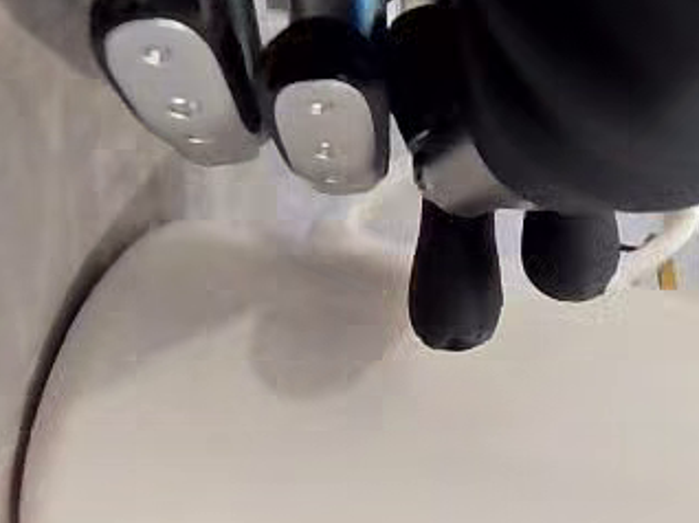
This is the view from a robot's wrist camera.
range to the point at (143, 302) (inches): 5.4
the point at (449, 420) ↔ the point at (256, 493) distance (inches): 1.4
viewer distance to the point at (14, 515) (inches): 5.3
